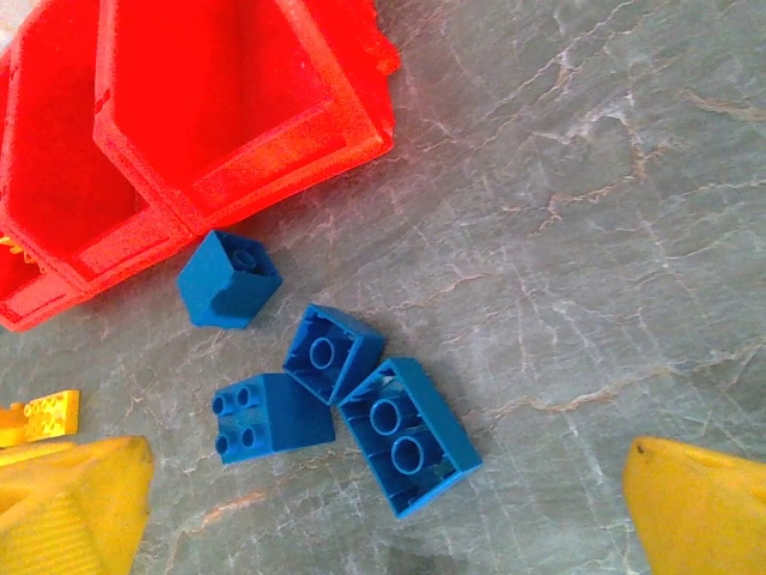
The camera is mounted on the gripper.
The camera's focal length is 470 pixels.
If the blue block at [415, 446] were stacked directly on top of the blue lego at [267, 413], which way would the blue block at [415, 446] have to shift sideways in the image: right or left? Answer: left
If the image is cropped to the columns between its left edge and the blue lego at [267, 413]'s center, is the blue block at [415, 446]'s center inside the crop? Answer: no
